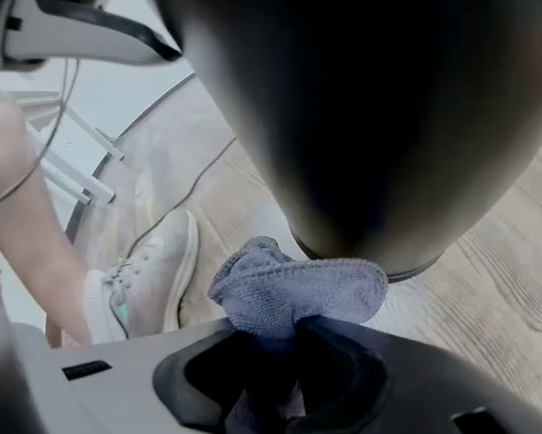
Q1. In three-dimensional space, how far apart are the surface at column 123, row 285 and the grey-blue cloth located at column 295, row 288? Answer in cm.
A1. The distance is about 20.6 cm.

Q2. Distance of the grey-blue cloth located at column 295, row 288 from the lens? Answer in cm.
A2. I'd say 8.6 cm.

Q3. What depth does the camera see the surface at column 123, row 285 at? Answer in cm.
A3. The depth is 15.9 cm.

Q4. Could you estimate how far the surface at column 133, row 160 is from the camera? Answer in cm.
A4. 84.7 cm or so.

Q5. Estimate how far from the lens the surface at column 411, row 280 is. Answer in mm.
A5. That's 143 mm.

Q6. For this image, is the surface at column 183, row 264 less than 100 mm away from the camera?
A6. nope

